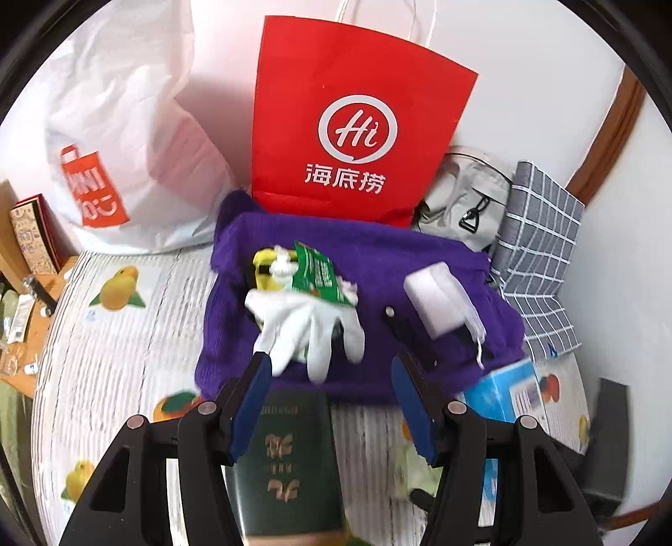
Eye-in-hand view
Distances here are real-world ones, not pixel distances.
The straight-line distance between the spot at (x=531, y=351) and the spot at (x=397, y=410) is two hundred thirty-two millimetres.
A straight line from the spot at (x=532, y=171) to the spot at (x=519, y=186) would be thirty-three millimetres long.
In this image, the depth of the spot at (x=519, y=186) is roughly two hundred sixty-five millimetres.
The distance from the camera to the spot at (x=232, y=481) is one hundred twenty-seven millimetres.
The spot at (x=397, y=157) lies at roughly two hundred sixty-six millimetres from the camera.
The spot at (x=406, y=128) lies at a distance from the spot at (x=232, y=481) of about three hundred fifty-five millimetres.
Of the spot at (x=531, y=351) and the spot at (x=532, y=171), the camera is closer to the spot at (x=532, y=171).
Along the camera's viewing axis, the spot at (x=406, y=128) is two hundred thirty-three millimetres out.
